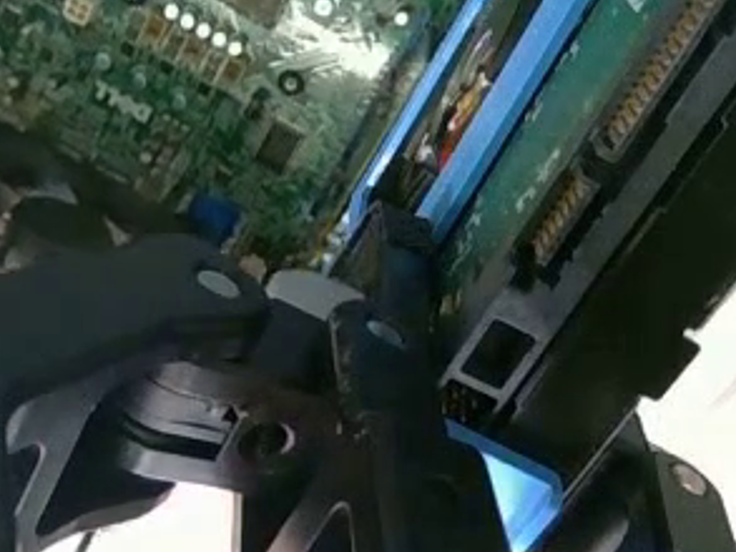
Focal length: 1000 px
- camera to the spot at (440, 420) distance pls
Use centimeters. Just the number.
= 9.9
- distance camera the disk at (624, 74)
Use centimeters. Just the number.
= 11.3
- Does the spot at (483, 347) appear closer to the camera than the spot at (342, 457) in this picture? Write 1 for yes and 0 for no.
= 0
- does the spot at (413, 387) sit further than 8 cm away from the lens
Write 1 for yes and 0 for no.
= 1
